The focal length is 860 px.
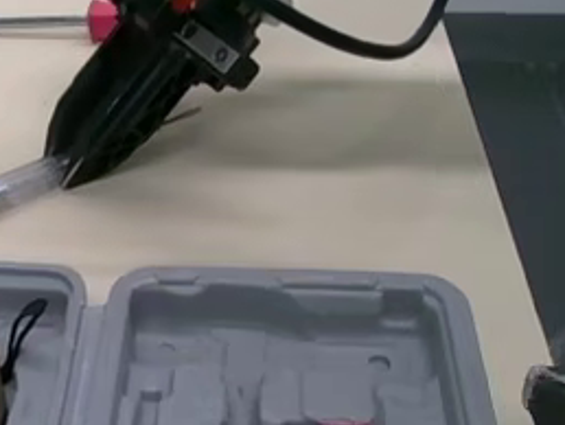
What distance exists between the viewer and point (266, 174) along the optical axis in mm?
370

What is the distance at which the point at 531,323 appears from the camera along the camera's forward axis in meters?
0.313

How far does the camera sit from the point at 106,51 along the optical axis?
345 millimetres

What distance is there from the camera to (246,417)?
0.260m

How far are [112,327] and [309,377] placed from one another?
6.5 centimetres

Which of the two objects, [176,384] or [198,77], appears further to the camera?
[198,77]

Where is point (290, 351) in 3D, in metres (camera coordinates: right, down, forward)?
(0.002, 0.046, 0.286)

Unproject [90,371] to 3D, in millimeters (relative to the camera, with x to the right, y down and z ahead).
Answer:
(-59, 49, 261)

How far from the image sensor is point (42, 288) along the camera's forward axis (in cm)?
28.9

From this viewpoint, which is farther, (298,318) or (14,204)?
(14,204)

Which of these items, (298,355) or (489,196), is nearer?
(298,355)

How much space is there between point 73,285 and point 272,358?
0.233 feet

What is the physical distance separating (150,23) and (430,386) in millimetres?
162

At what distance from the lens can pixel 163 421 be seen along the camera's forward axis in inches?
9.90

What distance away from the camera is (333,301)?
0.293m

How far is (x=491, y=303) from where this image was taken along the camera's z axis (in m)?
0.318

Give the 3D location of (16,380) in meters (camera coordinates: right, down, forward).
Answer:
(-0.086, 0.054, 0.269)

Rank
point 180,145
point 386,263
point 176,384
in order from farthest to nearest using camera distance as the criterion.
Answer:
1. point 180,145
2. point 386,263
3. point 176,384

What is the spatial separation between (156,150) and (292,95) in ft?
0.243

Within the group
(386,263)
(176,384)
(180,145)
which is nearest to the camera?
(176,384)

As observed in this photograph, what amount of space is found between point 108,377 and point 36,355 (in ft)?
0.100

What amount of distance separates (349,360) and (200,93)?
0.582 ft

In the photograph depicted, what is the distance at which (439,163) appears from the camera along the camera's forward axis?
38.2cm
